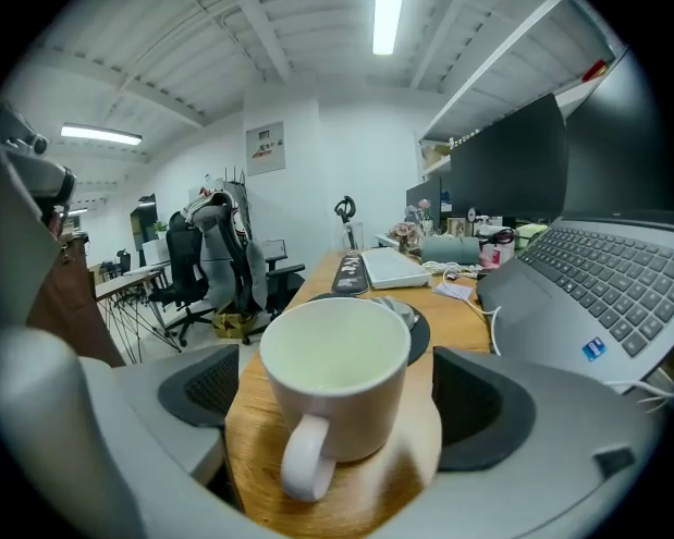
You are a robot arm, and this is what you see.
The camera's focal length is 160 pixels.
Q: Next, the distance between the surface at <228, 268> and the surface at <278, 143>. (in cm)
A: Just about 149.0 cm.
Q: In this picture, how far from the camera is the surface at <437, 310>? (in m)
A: Maybe 0.266 m.
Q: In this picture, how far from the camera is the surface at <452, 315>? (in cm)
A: That's 24.5 cm.
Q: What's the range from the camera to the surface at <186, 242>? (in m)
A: Depth: 1.167 m.
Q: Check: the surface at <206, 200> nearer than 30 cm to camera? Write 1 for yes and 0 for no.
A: 0
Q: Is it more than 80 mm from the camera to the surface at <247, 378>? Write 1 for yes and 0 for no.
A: 1
